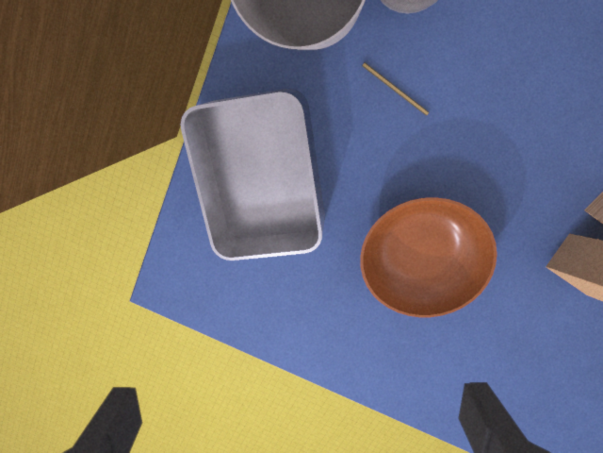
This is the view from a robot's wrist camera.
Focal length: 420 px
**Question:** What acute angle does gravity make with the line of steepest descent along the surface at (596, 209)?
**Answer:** 0°.

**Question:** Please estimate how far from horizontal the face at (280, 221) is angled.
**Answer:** 0°.

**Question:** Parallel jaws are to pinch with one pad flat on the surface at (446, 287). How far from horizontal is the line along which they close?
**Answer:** 46°.

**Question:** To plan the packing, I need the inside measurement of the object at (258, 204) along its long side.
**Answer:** 149 millimeters.

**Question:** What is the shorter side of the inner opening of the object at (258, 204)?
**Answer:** 109 millimeters.

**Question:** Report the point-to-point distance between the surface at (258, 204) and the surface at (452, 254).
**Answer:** 219 millimeters.

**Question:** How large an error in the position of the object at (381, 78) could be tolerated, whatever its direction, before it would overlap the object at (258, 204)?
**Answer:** 61 millimeters.

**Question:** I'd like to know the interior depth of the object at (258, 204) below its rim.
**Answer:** 50 millimeters.

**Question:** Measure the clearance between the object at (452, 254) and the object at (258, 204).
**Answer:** 43 millimeters.

